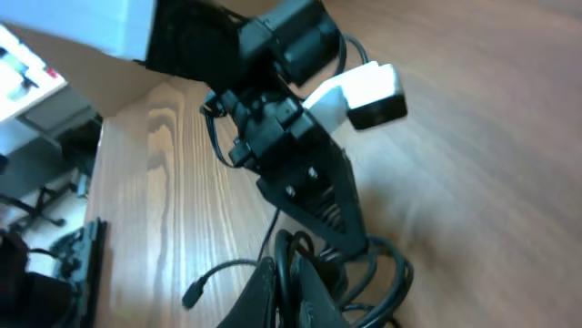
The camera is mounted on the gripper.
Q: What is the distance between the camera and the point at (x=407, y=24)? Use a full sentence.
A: Relative to the camera, the point at (x=407, y=24) sits at a depth of 506 millimeters.
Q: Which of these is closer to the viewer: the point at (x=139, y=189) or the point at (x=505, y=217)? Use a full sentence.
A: In the comparison between the point at (x=139, y=189) and the point at (x=505, y=217), the closer to the camera is the point at (x=505, y=217).
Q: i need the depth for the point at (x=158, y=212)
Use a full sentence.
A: Relative to the camera, the point at (x=158, y=212) sits at a depth of 463 millimeters.
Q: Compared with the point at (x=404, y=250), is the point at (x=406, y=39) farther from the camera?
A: yes
